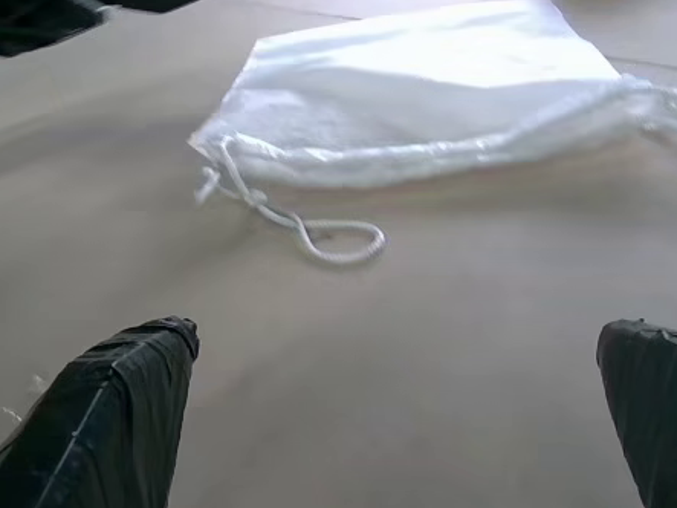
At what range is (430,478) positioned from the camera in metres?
0.122

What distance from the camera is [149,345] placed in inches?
3.33

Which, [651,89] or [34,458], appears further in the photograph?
[651,89]

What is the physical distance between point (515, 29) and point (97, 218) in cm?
24.3

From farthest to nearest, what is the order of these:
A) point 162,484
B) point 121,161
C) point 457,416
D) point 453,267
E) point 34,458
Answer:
point 121,161, point 453,267, point 457,416, point 162,484, point 34,458

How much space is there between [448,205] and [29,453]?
18.3cm

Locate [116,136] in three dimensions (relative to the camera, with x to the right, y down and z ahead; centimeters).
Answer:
(-12.3, -6.4, 33.6)

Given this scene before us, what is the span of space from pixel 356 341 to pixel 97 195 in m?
0.170

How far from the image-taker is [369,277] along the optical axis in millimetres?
199

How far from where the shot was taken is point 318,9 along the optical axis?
0.473m

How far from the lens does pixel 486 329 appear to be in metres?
0.166

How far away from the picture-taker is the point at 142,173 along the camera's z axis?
0.290 meters

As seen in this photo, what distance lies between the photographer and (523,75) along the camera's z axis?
0.280m

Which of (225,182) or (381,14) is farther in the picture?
(381,14)

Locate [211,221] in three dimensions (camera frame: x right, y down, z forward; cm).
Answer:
(-5.1, -1.3, 24.4)

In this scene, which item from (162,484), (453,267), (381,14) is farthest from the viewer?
(381,14)

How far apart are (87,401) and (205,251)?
0.164 meters

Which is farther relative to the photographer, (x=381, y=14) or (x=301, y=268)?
(x=381, y=14)

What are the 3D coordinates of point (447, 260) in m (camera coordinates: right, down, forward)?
(0.035, 0.002, 0.198)

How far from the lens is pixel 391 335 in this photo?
0.565ft

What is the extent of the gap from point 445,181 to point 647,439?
0.161 meters

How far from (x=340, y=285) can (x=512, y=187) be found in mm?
77

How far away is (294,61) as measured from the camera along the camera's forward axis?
1.159 feet
